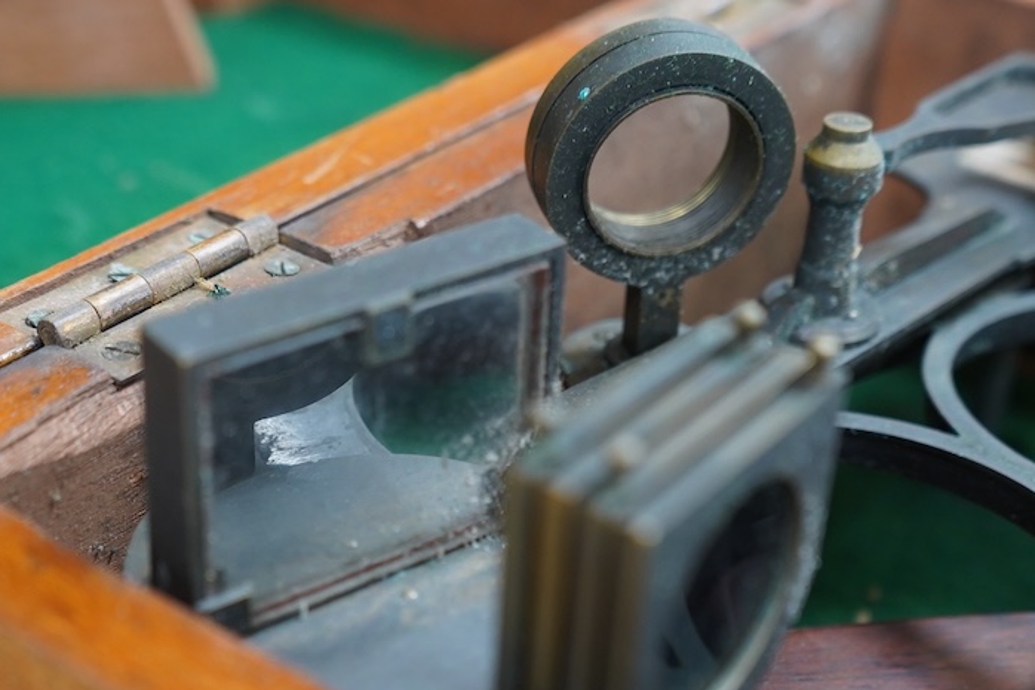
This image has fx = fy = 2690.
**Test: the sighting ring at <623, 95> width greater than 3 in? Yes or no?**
No.

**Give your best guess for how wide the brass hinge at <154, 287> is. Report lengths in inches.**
About 0.6 in.

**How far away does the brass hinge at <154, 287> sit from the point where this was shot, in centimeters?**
About 33.3 cm.

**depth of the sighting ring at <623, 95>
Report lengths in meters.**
About 0.319 m.

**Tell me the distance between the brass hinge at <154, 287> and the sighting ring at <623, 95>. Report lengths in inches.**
About 2.5 in.

